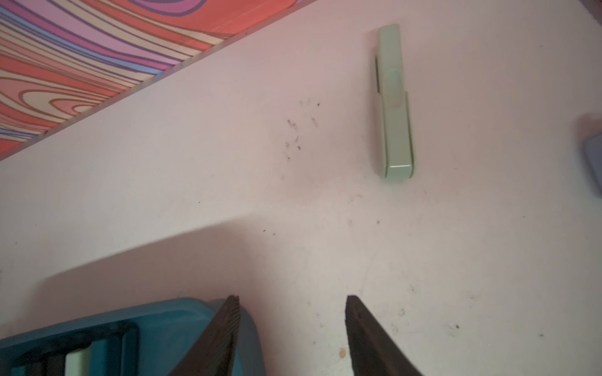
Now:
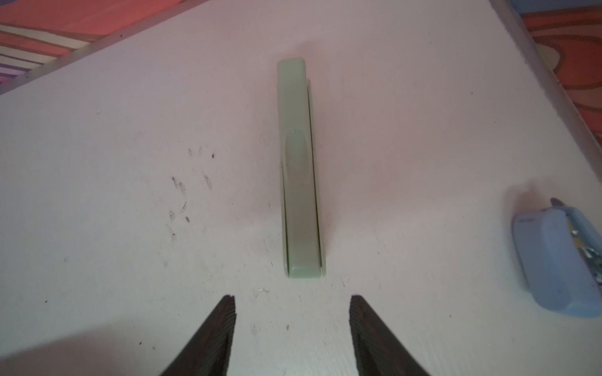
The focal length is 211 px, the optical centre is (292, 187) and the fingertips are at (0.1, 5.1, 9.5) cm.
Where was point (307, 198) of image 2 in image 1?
[402, 118]
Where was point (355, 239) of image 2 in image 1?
[435, 159]
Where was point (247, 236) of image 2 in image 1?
[345, 158]
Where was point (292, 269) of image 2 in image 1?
[389, 168]
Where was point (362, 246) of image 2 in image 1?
[441, 164]
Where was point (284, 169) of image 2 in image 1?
[383, 97]
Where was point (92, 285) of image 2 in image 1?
[230, 192]
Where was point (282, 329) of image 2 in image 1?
[373, 223]
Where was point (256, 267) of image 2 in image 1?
[352, 179]
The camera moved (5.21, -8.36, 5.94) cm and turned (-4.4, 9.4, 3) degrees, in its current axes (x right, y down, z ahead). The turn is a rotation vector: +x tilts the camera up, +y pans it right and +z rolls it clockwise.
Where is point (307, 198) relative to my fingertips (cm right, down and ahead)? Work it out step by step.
Same point in image 1: (402, 118)
Lens distortion: small
Without the rotation = (402, 118) rotated by (4.4, -9.4, -3) degrees = (360, 100)
Parallax in y = 100 - 198 = -98 px
Pixels from centre = 100 - 187 = -87 px
Depth = (focal length * move down - pixels from centre * move ahead) / parallax = (211 * (-8.36) - (-87) * 5.94) / (-98) = (-1763.96 - (-516.78)) / (-98) = -1247.18 / (-98) = 12.7 cm
Right of the camera = (x - centre x) * depth / focal length = (307 - 292) * 12.7 / 211 = 0.9 cm
Down from the camera = (y - centre y) * depth / focal length = (198 - 187) * 12.7 / 211 = 0.7 cm
From the fingertips = (right, down, depth) - fingertips = (0.9, 0.7, 12.7) - (0.1, 5.1, 9.5) = (0.8, -4.4, 3.2) cm
Would closing now pinch that exact spot? no
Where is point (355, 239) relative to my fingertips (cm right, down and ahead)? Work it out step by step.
Same point in image 1: (435, 159)
Lens distortion: small
Without the rotation = (435, 159) rotated by (4.4, -9.4, -3) degrees = (389, 139)
Parallax in y = 139 - 239 = -100 px
Pixels from centre = 139 - 187 = -48 px
Depth = (focal length * move down - pixels from centre * move ahead) / parallax = (211 * (-8.36) - (-48) * 5.94) / (-100) = (-1763.96 - (-285.12)) / (-100) = -1478.84 / (-100) = 14.8 cm
Right of the camera: about 4.4 cm
Down from the camera: about 3.4 cm
From the fingertips = (right, down, depth) - fingertips = (4.4, 3.4, 14.8) - (0.1, 5.1, 9.5) = (4.3, -1.7, 5.3) cm
Would closing now pinch that exact spot? no
